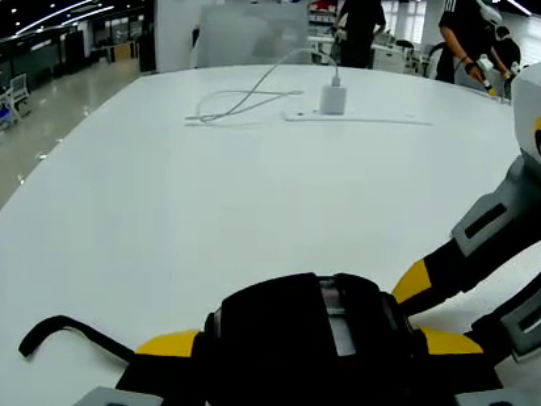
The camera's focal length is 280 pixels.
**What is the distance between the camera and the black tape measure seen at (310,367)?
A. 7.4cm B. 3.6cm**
A.

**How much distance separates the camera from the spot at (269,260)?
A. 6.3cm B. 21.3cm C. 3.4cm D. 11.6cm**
B.

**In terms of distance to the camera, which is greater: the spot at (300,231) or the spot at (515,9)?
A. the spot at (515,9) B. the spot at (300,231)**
A.

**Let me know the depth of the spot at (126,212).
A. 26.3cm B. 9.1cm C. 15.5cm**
A.

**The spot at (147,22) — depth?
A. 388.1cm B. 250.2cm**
A.

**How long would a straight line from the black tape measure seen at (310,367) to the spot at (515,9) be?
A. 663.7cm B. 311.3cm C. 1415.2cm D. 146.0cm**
A.

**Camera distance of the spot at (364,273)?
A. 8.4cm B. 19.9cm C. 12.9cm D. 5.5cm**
B.

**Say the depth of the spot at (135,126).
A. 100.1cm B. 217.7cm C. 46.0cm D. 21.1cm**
C.

